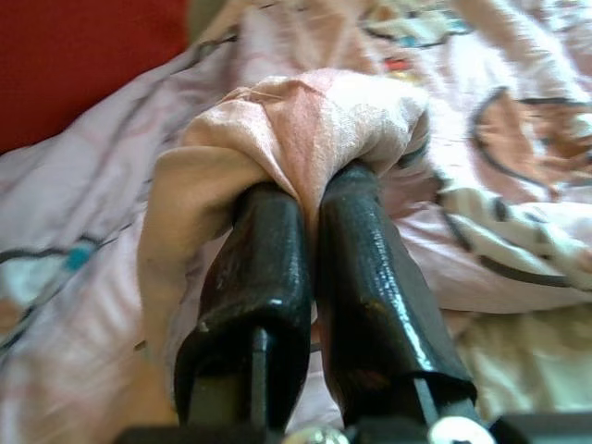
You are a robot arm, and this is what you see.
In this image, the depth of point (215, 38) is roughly 62.9 cm.
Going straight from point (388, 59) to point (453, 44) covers 13.0 cm.
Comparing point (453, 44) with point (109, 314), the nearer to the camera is point (109, 314).
